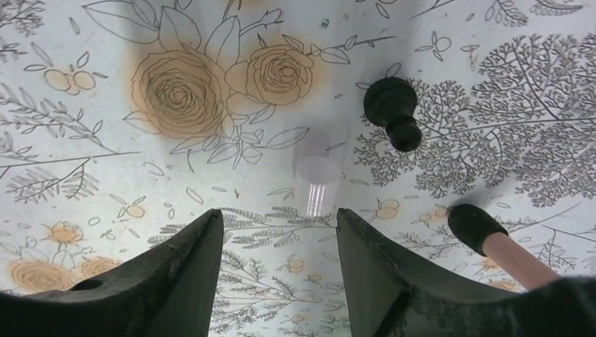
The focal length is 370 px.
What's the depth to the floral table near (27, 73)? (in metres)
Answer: 0.138 metres
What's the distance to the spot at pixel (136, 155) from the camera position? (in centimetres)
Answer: 16.7 centimetres
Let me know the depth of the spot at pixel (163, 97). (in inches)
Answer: 5.8 inches
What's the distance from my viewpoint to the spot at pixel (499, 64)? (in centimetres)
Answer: 14.8 centimetres
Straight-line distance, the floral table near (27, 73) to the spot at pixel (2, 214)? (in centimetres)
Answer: 9.4 centimetres
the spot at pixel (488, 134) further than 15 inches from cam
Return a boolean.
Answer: false
